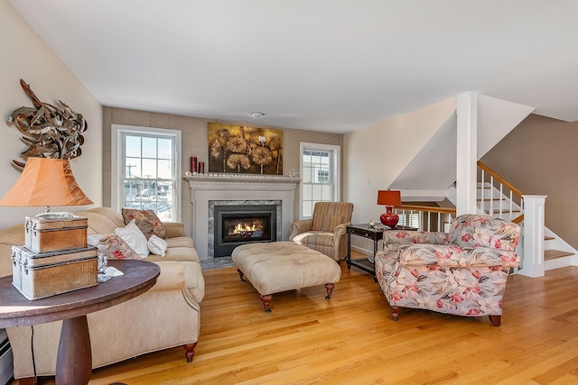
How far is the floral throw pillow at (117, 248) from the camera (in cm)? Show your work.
Endpoints: (108, 233), (135, 259)
Physical size ~ 24.8 cm
Size in pixels = sqrt((135 - 108)**2 + (259 - 233)**2) = 37 px
Focal length ~ 280 px
Depth = focal length * physical size / size in pixels = 280 * 24.8 / 37 = 187.7 cm
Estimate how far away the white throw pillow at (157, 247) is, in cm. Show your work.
Endpoints: (155, 235), (155, 255)
Physical size ~ 19.4 cm
Size in pixels = 255 - 235 = 20 px
Depth = focal length * physical size / size in pixels = 280 * 19.4 / 20 = 271.6 cm
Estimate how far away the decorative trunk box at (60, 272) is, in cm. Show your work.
Endpoints: (12, 272), (97, 272)
Physical size ~ 35.2 cm
Size in pixels = 97 - 12 = 85 px
Depth = focal length * physical size / size in pixels = 280 * 35.2 / 85 = 116.0 cm
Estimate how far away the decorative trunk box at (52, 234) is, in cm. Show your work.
Endpoints: (24, 234), (87, 234)
Physical size ~ 26.8 cm
Size in pixels = 87 - 24 = 63 px
Depth = focal length * physical size / size in pixels = 280 * 26.8 / 63 = 119.1 cm
